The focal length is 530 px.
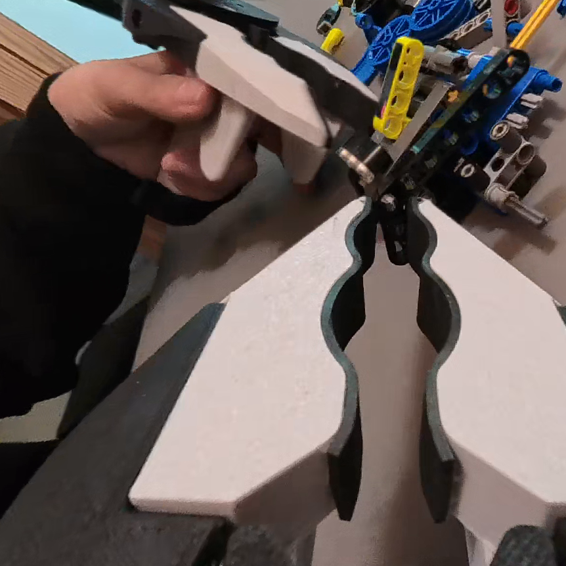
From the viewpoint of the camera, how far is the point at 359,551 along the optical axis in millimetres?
164

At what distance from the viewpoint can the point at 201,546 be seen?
6.4 cm

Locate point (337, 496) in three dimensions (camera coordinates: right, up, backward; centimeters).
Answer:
(0.9, -3.1, -7.8)

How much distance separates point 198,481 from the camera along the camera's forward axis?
71mm

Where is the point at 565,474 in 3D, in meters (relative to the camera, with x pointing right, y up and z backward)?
(0.036, -0.024, -0.062)

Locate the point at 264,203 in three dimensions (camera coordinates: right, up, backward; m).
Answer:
(-0.006, 0.048, -0.324)

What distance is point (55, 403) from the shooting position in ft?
5.962

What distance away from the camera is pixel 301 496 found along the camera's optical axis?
72mm

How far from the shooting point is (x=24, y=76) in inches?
32.90

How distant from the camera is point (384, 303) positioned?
0.656 feet

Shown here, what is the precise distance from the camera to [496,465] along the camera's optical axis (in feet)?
0.212

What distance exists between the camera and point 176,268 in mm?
388
